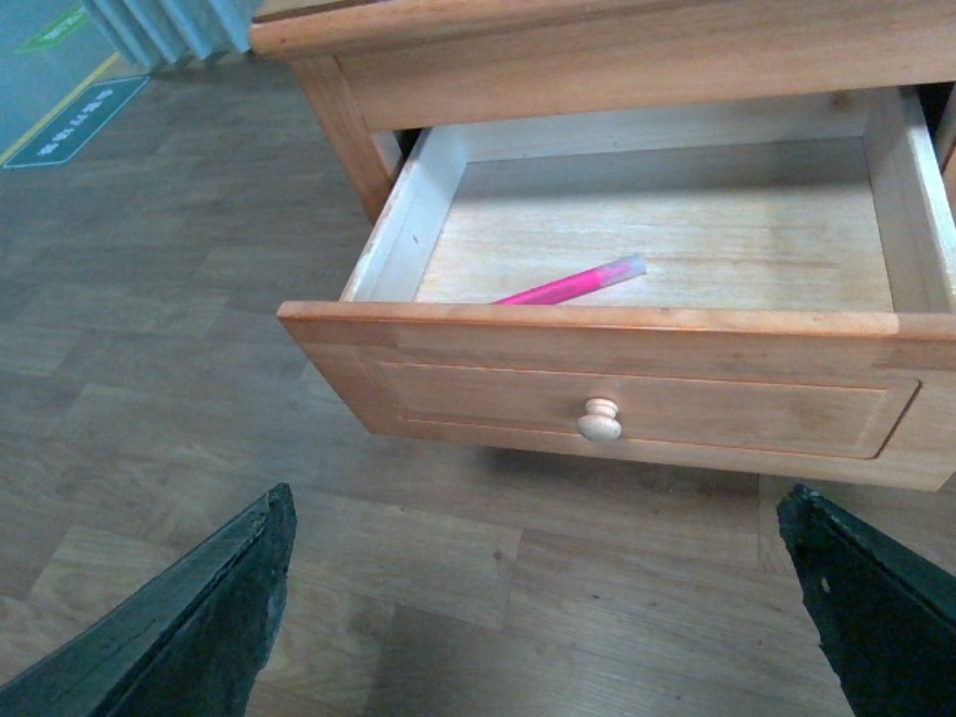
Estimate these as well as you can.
If this photo were rotated 180 degrees, which would then sit nearer the top edge, the pink marker near (x=571, y=283) or the round pale knob near (x=598, y=423)?
The round pale knob
Which direction, right or left, do you sweep the pink marker near (x=571, y=283) to get it farther from the gripper, as the camera sees it?
Right
